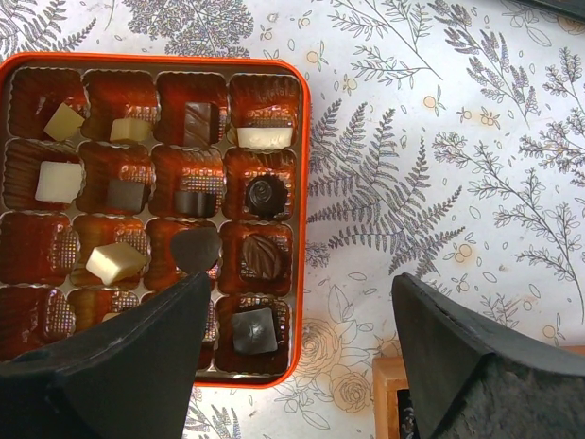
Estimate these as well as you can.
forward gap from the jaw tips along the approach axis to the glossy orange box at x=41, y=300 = 50 millimeters
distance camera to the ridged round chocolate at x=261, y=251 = 265 millimeters
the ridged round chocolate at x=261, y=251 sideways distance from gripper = 26 millimeters to the left
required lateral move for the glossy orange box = Left
